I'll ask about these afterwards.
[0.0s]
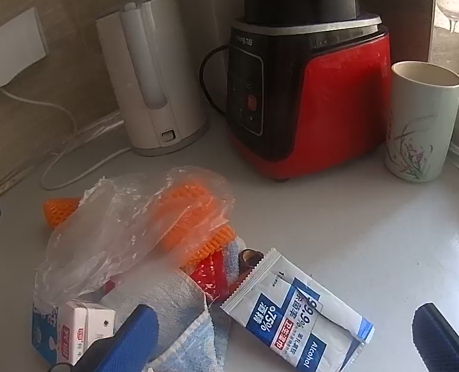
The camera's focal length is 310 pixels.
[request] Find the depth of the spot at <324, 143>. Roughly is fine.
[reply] 35 cm
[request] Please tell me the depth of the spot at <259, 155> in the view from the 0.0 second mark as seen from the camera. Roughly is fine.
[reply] 38 cm
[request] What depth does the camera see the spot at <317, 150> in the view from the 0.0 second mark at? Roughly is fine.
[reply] 35 cm
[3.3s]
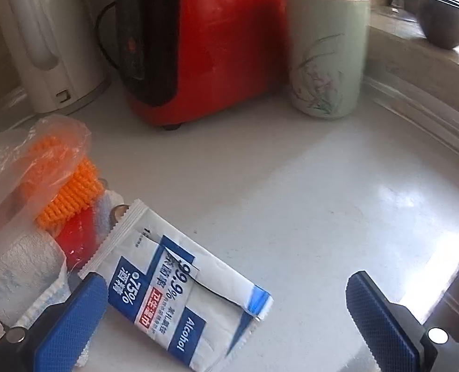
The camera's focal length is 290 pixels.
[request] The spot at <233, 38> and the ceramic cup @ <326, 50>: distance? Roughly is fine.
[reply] 9 cm
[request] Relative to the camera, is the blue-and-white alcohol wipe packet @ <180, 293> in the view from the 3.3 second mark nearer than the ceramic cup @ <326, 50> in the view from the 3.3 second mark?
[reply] Yes
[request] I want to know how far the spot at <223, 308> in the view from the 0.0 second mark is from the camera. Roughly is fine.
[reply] 23 cm
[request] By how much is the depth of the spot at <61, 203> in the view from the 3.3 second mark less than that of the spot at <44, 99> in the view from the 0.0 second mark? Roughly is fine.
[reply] 35 cm
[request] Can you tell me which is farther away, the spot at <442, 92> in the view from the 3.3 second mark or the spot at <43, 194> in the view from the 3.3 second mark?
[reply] The spot at <442, 92> in the view from the 3.3 second mark
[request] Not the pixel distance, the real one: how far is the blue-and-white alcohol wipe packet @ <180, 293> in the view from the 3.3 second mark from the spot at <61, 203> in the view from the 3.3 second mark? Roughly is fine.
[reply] 12 cm
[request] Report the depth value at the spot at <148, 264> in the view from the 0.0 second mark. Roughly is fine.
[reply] 28 cm
